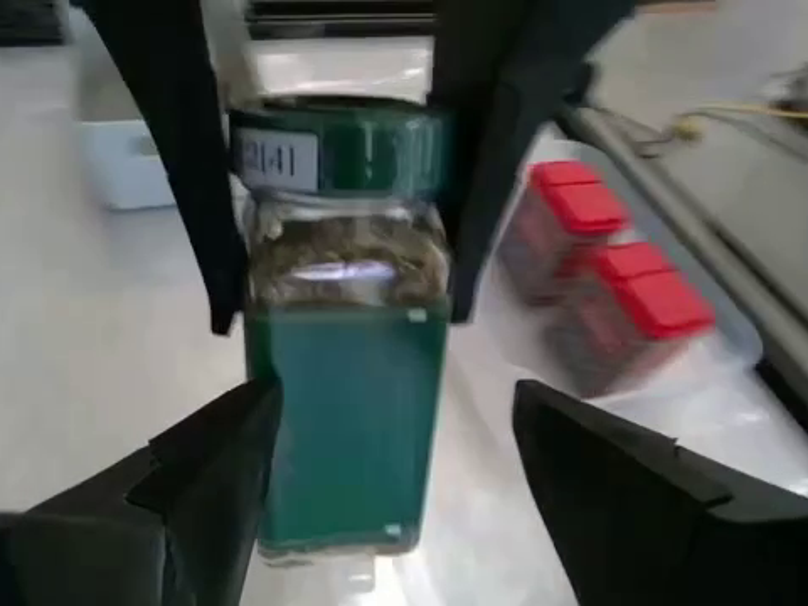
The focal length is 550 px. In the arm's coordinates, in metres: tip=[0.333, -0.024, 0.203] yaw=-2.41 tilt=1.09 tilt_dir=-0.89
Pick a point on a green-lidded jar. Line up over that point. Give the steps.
Green-lidded jar: pixel (340, 157)
Where the gripper would land: (385, 436)
Offset right in the picture: about -0.016 m
Offset up in the picture: about 0.024 m
Picture right, in the arm's axes = (cos(yaw), sin(yaw)) = (cos(-2.41), sin(-2.41)) = (-0.744, -0.668)
Picture up, in the arm's axes = (-sin(yaw), cos(yaw)) = (0.668, -0.744)
Move = offset right * picture right + offset up * picture up = -0.016 * (-0.744, -0.668) + 0.024 * (0.668, -0.744) = (0.028, -0.007) m
Target = tip + move = (0.333, -0.024) + (0.028, -0.007) = (0.361, -0.031) m
Length of the move = sqrt(0.028^2 + (-0.007)^2) = 0.029 m
Lined up before moving (within 0.02 m)? 0.029 >= 0.02, so no
